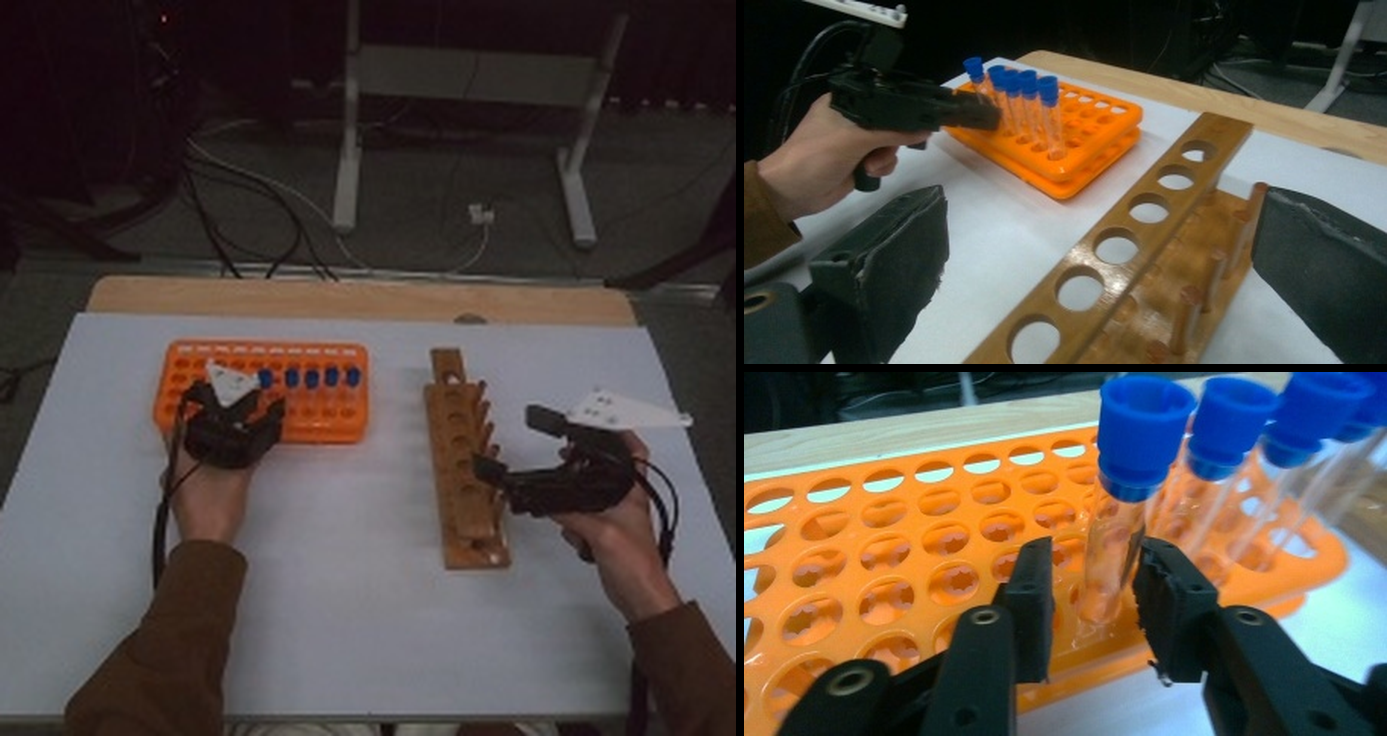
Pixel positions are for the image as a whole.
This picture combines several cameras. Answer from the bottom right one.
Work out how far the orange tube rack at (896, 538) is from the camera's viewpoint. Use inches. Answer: Close to 5.1 inches.
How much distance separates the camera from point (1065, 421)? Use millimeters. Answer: I'd estimate 322 millimeters.
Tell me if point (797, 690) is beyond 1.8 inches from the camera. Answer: Yes
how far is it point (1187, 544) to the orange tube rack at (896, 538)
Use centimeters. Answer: About 10.8 centimeters, straight-line.
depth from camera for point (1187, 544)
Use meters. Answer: It's roughly 0.090 meters from the lens.
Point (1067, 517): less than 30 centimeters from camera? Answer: Yes
